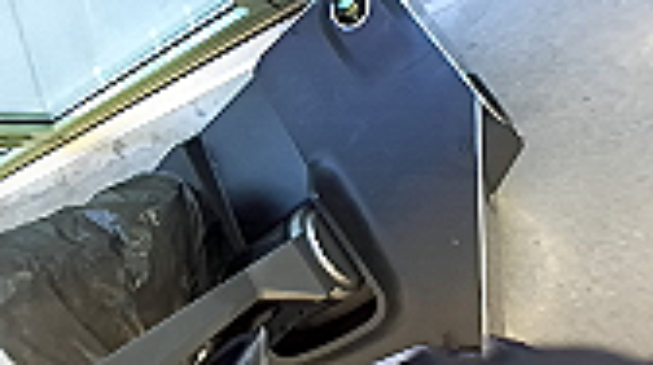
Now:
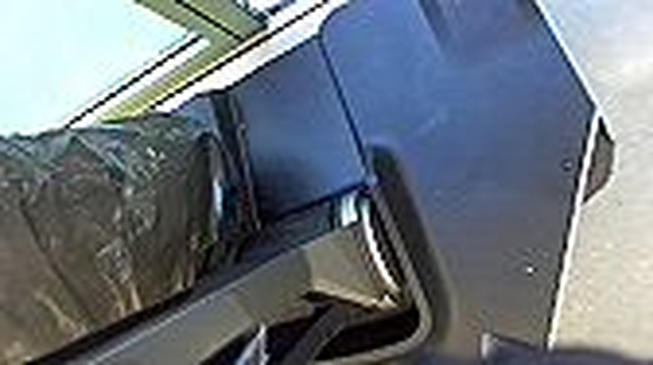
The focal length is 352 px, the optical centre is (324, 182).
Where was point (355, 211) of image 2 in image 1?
[300, 226]
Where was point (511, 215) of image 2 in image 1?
[430, 199]
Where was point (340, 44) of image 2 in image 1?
[274, 83]
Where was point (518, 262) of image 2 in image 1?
[445, 236]
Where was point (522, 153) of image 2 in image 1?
[429, 145]
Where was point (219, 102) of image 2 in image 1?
[193, 151]
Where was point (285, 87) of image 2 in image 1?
[243, 126]
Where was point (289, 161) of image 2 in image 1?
[259, 188]
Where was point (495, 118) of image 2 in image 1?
[403, 120]
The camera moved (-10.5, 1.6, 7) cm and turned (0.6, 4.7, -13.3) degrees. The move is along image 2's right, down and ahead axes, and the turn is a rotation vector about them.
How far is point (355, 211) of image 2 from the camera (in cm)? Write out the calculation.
In image 1: (300, 226)
Lens distortion: small
Without the rotation = (300, 226) rotated by (-0.6, -4.7, 13.3) degrees = (261, 220)
Shift in x = 261 - 355 = -94 px
Pixels from centre = 261 - 324 = -63 px
Depth = (focal length * move right - pixels from centre * move ahead) / shift = (352 * (-10.5) - (-63) * 7) / (-94) = (-3696 - (-441)) / (-94) = -3255 / (-94) = 34.6 cm
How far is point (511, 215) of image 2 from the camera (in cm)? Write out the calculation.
In image 1: (430, 199)
Lens distortion: small
Without the rotation = (430, 199) rotated by (-0.6, -4.7, 13.3) degrees = (393, 222)
Shift in x = 393 - 511 = -118 px
Pixels from centre = 393 - 324 = 69 px
Depth = (focal length * move right - pixels from centre * move ahead) / shift = (352 * (-10.5) - 69 * 7) / (-118) = (-3696 - 483) / (-118) = -4179 / (-118) = 35.4 cm
